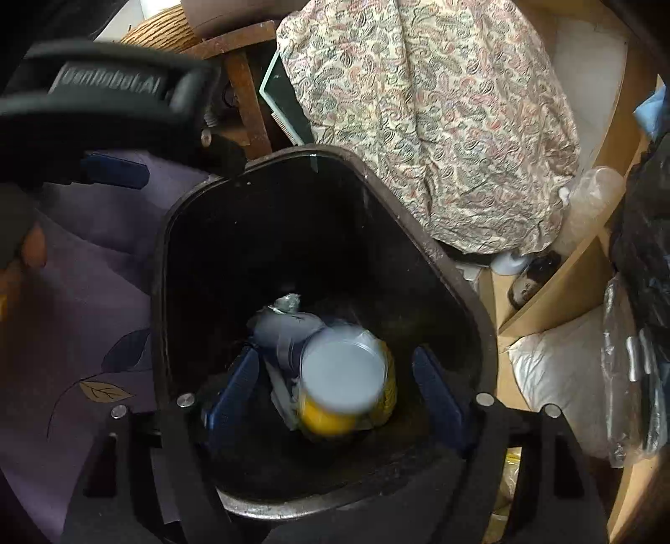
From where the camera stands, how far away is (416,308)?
19.9 centimetres

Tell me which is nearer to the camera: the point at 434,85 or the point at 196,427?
the point at 196,427

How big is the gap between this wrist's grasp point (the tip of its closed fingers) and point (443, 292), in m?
0.076

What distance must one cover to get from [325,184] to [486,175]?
27.0 cm

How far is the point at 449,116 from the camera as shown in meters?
0.292

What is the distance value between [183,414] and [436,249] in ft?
0.531

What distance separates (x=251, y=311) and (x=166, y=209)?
0.633 ft

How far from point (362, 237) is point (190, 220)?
0.181 metres

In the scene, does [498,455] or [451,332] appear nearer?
[498,455]

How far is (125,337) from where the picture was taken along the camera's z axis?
134mm

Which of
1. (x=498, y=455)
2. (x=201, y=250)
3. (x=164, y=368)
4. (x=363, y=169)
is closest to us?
(x=498, y=455)

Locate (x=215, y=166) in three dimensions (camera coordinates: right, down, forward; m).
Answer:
(-0.049, -0.047, 0.088)

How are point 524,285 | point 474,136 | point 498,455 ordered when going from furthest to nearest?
point 524,285, point 474,136, point 498,455

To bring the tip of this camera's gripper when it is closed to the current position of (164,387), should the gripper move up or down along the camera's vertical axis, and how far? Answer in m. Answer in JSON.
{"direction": "down", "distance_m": 0.028}

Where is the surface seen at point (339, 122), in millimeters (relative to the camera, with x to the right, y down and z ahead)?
(5, -256, 357)

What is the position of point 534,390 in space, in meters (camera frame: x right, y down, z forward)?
(0.412, 0.225, 0.379)

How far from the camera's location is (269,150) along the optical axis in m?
0.479

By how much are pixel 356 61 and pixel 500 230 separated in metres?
0.380

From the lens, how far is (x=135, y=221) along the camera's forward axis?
0.634 ft

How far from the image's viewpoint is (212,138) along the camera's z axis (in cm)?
7.6

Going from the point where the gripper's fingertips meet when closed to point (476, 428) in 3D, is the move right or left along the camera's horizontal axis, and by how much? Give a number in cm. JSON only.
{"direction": "right", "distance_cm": 4.4}

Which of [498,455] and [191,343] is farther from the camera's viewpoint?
[191,343]

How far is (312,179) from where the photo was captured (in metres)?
0.264

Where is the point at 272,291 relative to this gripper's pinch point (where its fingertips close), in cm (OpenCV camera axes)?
(-9.9, -2.2, 25.9)

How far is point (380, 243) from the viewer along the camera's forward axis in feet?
0.738

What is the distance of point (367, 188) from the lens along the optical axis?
0.682 ft

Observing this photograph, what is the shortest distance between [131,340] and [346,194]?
23.5 cm
